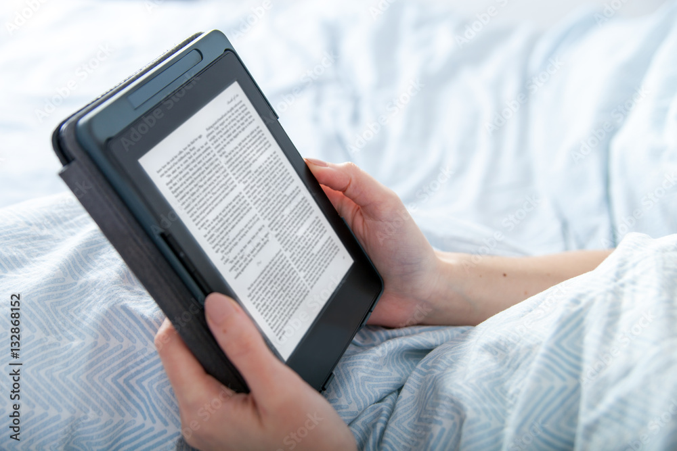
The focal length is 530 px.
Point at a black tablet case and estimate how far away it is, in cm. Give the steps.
Position in the image: (139, 239)
Endpoints: (74, 114), (236, 390)
Apparent size = sqrt((236 - 74)^2 + (390 - 114)^2) = 320 px
Real size ≈ 14.2 cm
Depth = focal length * real size / apparent size = 530 * 14.2 / 320 = 23.5 cm
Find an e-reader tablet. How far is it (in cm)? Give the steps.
Position in the image: (221, 209)
Endpoints: (121, 84), (340, 355)
Apparent size = sqrt((340 - 121)^2 + (355 - 84)^2) = 348 px
Real size ≈ 17.5 cm
Depth = focal length * real size / apparent size = 530 * 17.5 / 348 = 26.7 cm
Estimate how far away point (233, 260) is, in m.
0.259
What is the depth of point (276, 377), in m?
0.244
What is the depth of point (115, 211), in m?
0.230
